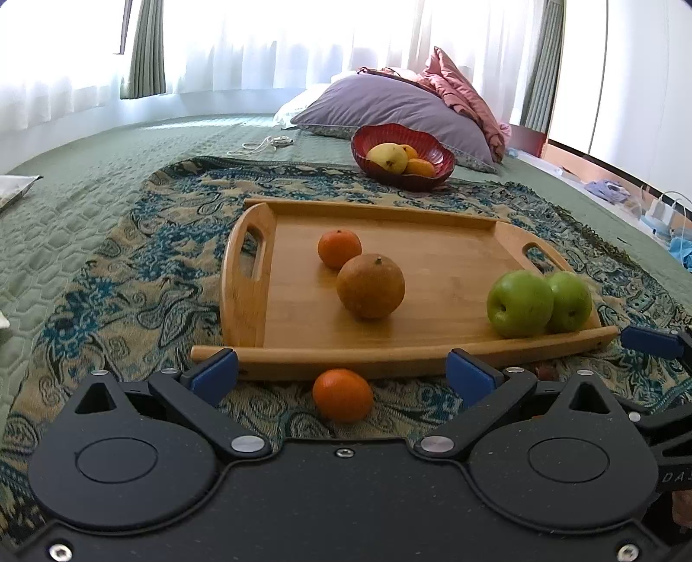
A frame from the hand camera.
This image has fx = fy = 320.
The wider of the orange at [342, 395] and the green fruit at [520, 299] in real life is the green fruit.
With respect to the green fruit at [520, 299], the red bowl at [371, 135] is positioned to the left in the frame.
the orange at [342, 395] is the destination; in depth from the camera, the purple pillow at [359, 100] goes closer
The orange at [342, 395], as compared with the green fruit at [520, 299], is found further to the left in the image.
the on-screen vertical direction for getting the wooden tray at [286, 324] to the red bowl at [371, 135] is up
